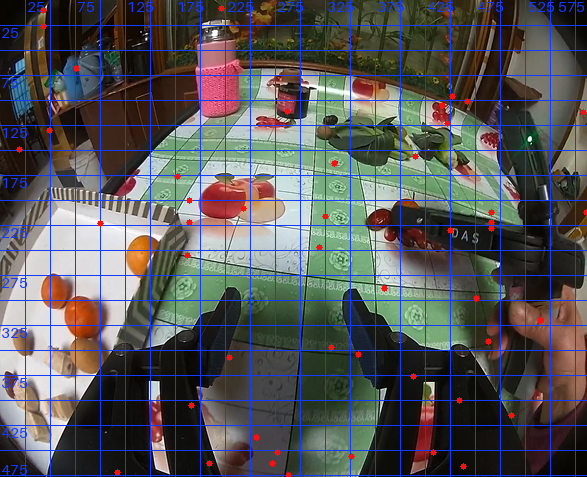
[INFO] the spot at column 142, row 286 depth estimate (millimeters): 118
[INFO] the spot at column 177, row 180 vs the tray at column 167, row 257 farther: spot at column 177, row 180
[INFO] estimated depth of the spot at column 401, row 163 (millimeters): 305
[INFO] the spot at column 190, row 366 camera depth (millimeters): 65
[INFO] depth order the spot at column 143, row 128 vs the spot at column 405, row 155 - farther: spot at column 143, row 128
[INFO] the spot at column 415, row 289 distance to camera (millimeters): 177
